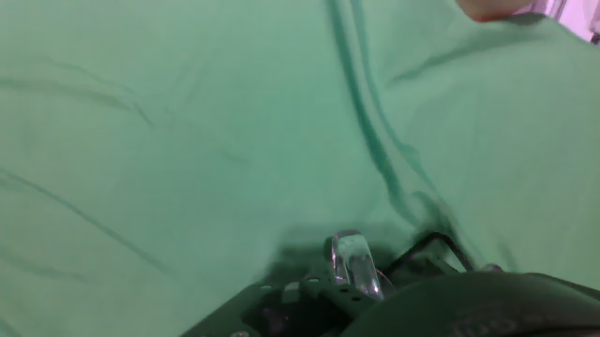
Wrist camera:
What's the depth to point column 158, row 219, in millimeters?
323 millimeters

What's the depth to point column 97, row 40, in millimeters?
319 millimeters

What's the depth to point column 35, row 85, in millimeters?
315 millimeters

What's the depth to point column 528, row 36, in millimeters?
346 millimeters

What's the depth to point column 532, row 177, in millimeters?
347 millimeters

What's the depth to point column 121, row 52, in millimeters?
320 millimeters

